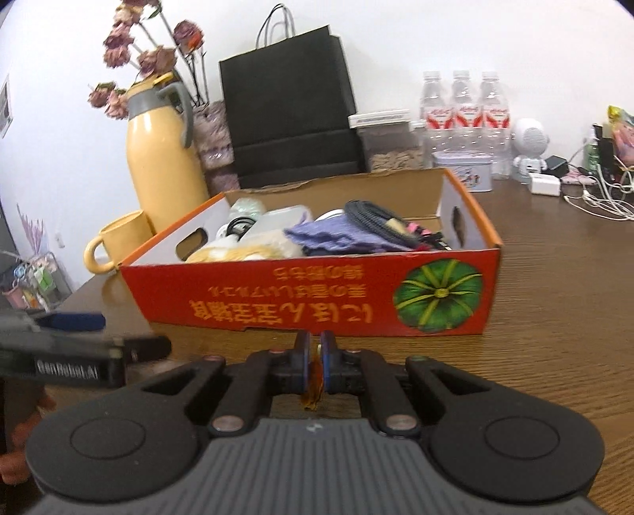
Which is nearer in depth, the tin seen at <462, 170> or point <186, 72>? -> Should be the tin seen at <462, 170>.
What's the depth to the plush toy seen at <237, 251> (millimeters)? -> Roughly 262mm from the viewpoint.
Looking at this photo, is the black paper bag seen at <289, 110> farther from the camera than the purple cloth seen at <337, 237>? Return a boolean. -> true
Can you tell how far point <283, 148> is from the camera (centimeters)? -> Looks like 54.3cm.
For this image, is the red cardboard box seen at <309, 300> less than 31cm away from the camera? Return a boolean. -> true
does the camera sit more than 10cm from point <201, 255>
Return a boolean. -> true
